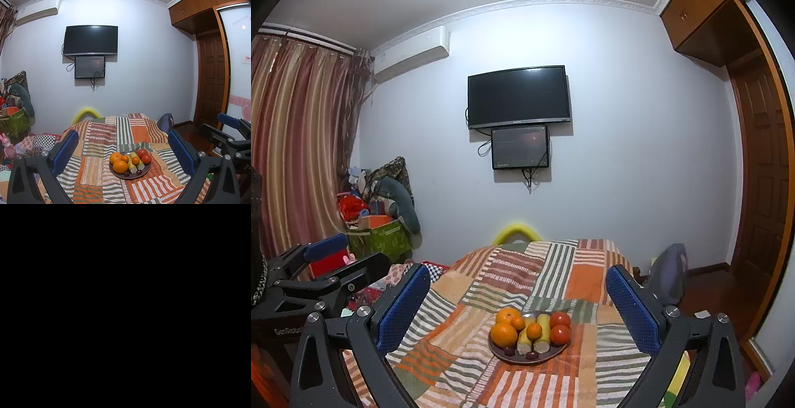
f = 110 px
The estimated distance from the wooden door at (211,84) to the striped patchwork cloth at (95,175) is 2.26 meters.
The range from the camera to the dark plate at (145,171) is 0.39 meters.
The depth of the wooden door at (211,84) is 1.58 meters.
